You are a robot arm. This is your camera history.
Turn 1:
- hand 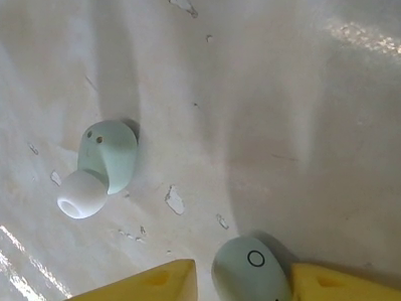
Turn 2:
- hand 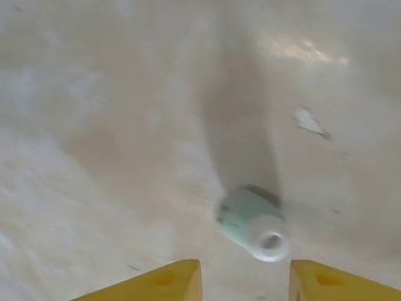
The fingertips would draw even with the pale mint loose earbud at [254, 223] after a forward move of 0.9 inches.
